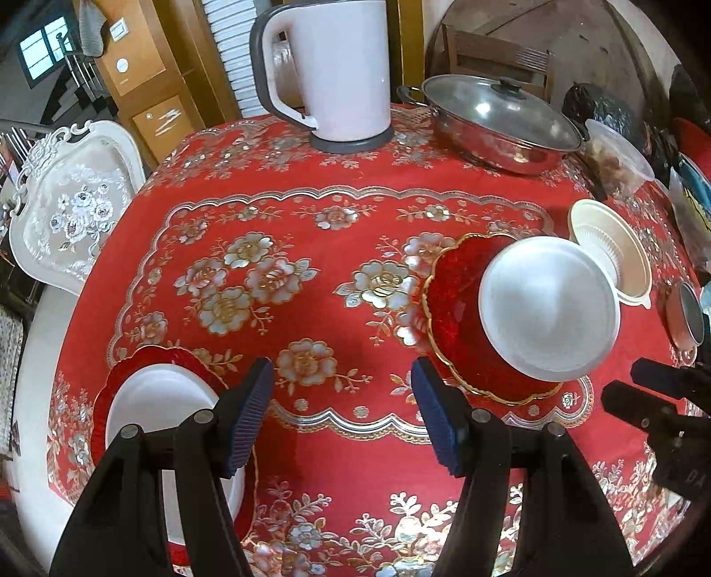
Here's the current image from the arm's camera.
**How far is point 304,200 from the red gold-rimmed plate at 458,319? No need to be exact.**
about 23 centimetres

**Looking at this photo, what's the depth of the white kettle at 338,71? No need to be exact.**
about 27 centimetres

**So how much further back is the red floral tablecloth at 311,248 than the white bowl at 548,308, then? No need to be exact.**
about 8 centimetres

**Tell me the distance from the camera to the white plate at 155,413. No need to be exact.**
about 18 centimetres

